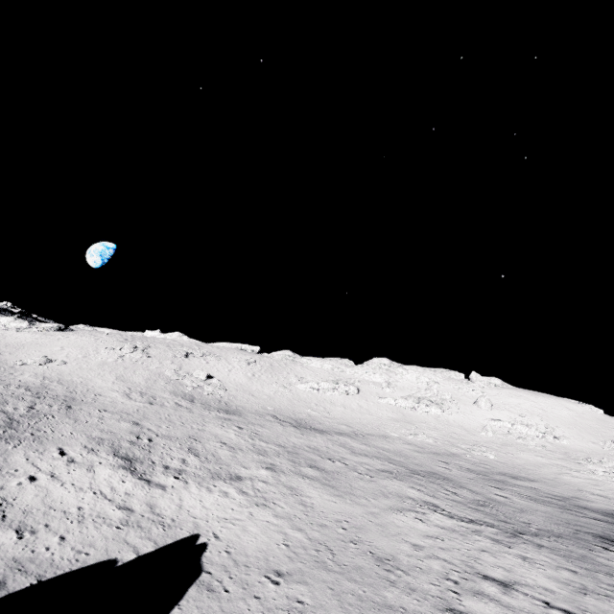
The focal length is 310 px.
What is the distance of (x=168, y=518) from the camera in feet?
53.6

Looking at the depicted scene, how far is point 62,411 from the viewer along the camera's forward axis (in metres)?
27.4

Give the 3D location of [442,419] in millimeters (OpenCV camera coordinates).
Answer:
(23477, 19495, 53094)

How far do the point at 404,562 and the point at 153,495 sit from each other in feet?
46.8

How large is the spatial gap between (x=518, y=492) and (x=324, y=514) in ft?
68.0

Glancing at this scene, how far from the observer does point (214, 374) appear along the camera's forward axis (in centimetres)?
5444

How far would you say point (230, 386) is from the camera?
51.9 meters

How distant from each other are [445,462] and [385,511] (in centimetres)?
2016

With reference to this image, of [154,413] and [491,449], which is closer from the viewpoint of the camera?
[154,413]

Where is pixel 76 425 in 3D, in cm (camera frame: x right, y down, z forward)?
(-1880, 965, 2502)

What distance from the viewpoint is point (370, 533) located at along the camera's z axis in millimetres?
16812

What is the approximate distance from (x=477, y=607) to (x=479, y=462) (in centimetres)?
3119

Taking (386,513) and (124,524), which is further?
(386,513)

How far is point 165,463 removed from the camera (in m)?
22.3

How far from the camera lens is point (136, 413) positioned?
31328 millimetres

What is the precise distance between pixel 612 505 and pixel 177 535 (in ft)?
127

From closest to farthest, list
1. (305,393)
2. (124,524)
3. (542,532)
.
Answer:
(124,524) < (542,532) < (305,393)

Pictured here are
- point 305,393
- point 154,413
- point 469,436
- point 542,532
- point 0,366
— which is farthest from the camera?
point 305,393

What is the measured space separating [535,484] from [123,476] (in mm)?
39037

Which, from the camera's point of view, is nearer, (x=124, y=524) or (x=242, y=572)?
(x=242, y=572)

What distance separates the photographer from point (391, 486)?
934 inches

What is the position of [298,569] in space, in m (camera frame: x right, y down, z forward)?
(-0.36, 11.46, 13.41)

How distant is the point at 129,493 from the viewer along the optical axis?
17906 mm
